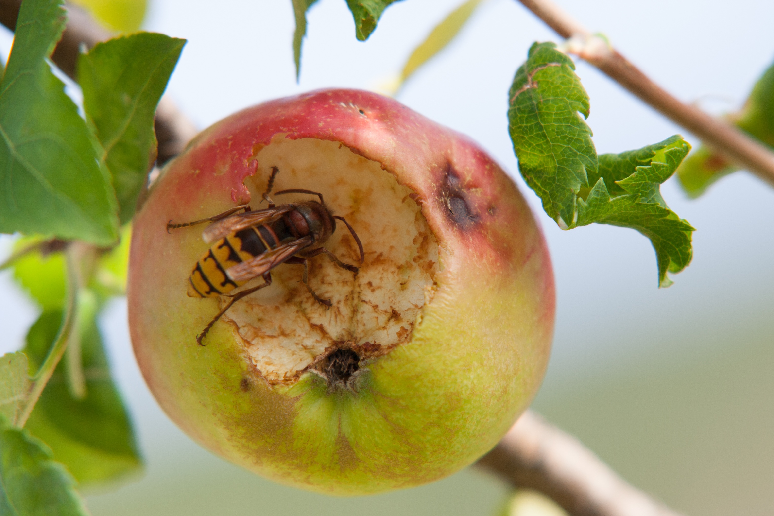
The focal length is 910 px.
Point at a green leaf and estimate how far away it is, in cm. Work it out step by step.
Position in the image: (582, 168)
Endpoints: (515, 78), (686, 264)
Span in pixels = √((686 - 515)² + (264 - 78)²) = 253 px
Actual span ≈ 3.9 cm
Distance = focal length · actual span / span in pixels = 910 · 3.9 / 253 = 14.0 cm
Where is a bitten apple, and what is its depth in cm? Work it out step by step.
Position in the image: (382, 319)
Endpoints: (131, 254), (549, 340)
Span in pixels = √((549 - 131)² + (340 - 254)²) = 427 px
Actual span ≈ 6.6 cm
Distance = focal length · actual span / span in pixels = 910 · 6.6 / 427 = 14.1 cm
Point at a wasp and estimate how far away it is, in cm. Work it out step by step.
Position in the image: (262, 245)
Endpoints: (188, 278), (343, 217)
Span in pixels = √((343 - 188)² + (278 - 217)²) = 167 px
Actual span ≈ 2.7 cm
Distance = focal length · actual span / span in pixels = 910 · 2.7 / 167 = 14.7 cm
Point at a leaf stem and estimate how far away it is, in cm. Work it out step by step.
Position in the image: (60, 338)
Endpoints: (22, 426), (75, 247)
Span in pixels = √((75 - 22)² + (426 - 247)²) = 187 px
Actual span ≈ 3.2 cm
Distance = focal length · actual span / span in pixels = 910 · 3.2 / 187 = 15.6 cm
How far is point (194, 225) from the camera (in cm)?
13.8
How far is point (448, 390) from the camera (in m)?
0.133
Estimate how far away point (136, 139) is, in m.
0.159
